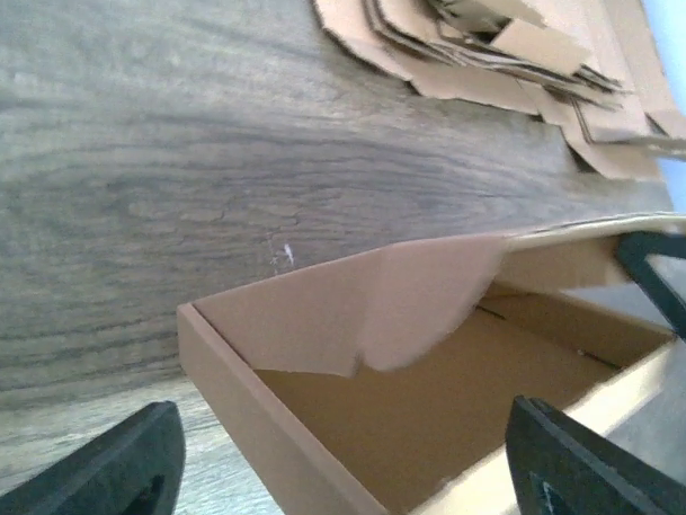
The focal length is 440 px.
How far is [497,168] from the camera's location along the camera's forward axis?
394 mm

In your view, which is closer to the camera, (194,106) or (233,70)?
(194,106)

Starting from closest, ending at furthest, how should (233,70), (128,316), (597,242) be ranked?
(128,316), (597,242), (233,70)

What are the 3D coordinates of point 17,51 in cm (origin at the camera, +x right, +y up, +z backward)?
(-15.1, 9.5, -20.4)

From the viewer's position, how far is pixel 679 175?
0.643 meters

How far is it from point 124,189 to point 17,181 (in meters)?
0.042

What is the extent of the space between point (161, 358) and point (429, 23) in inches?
13.68

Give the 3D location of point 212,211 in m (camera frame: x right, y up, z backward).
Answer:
(-0.069, 0.024, -0.234)

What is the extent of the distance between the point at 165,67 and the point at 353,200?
133mm

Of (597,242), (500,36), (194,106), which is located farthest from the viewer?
(500,36)

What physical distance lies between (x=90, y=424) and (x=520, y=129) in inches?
16.87

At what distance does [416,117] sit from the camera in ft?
1.154

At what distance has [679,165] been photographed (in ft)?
2.104

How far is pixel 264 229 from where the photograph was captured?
0.248m

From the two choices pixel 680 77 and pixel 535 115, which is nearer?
pixel 535 115

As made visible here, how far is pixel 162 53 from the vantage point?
24.5cm

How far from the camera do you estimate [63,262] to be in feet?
0.622

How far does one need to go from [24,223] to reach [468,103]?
34.9cm

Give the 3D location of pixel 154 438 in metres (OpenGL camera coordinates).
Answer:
(-0.035, -0.034, -0.082)

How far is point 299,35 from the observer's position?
1.004 feet

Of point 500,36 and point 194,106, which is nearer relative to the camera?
point 194,106

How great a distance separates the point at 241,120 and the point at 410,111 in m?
0.148

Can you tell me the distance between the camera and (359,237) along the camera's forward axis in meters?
0.285
